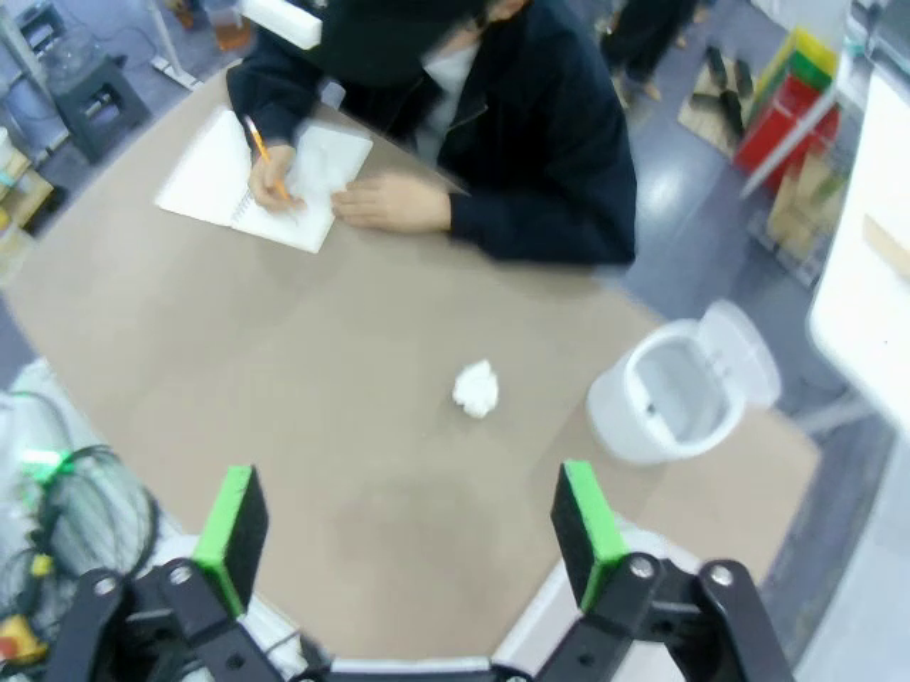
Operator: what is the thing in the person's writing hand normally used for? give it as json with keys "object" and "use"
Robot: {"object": "pencil", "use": "writing or drawing"}
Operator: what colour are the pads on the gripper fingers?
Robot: bright green and black
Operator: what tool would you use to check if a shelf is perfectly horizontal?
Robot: a spirit level
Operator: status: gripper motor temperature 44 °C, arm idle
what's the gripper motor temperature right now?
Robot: the gripper motor is at 44 °c.
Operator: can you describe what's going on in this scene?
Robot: someone in a dark jacket and cap is sitting at a tan table, writing in an open notebook. a crumpled white wad and a small white bin with its lid open are also on the table, and two gripper fingers reach in from the bottom. the room behind looks like a busy workspace with stools, bins and cables.
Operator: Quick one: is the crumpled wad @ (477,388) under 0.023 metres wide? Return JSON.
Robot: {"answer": false}
